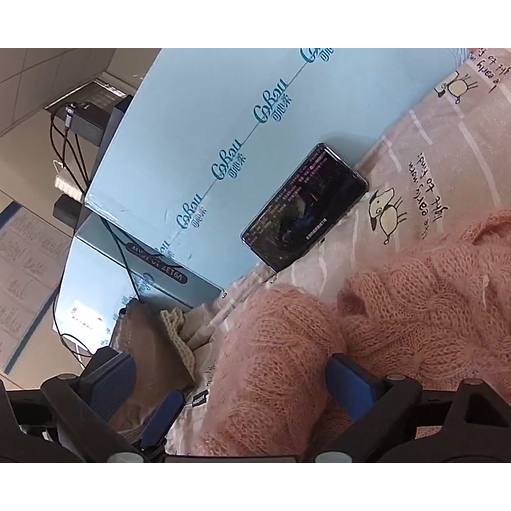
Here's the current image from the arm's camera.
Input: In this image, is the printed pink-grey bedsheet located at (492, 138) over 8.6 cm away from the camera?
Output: yep
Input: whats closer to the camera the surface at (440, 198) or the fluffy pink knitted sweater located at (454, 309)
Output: the fluffy pink knitted sweater located at (454, 309)
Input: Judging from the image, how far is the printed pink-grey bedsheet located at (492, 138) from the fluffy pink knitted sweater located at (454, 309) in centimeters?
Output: around 13.8 cm
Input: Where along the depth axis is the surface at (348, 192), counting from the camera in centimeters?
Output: around 38.2 cm
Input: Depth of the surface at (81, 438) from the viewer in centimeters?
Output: around 5.8 cm
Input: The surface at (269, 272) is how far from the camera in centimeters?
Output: around 45.7 cm
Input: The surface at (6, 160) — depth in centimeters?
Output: around 247.4 cm
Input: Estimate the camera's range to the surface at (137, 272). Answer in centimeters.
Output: around 54.4 cm
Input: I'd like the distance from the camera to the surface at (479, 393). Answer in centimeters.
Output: around 7.2 cm
